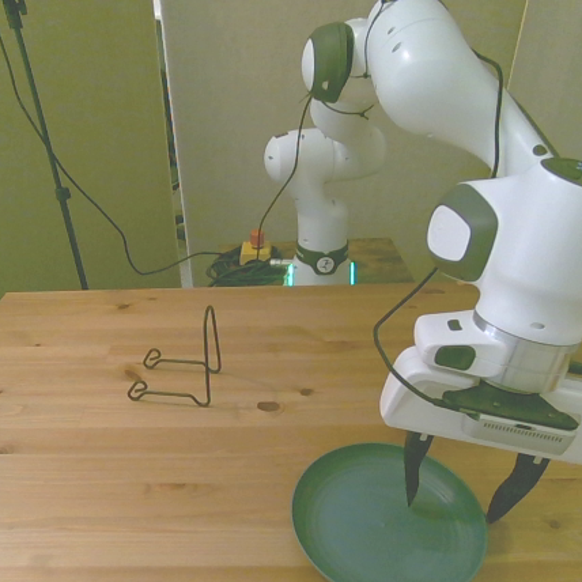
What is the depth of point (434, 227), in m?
0.504
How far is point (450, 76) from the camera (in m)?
0.566
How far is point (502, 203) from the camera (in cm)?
43.9
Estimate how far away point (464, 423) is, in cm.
48.9
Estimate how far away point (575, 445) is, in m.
0.476
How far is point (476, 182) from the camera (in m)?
0.480
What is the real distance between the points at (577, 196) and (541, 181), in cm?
3.0
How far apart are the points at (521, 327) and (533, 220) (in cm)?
8.3
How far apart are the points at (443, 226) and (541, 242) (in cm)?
10.3
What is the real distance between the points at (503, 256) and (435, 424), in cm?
16.6
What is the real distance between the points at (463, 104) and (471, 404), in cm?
33.0
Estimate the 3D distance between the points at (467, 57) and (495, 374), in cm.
35.7
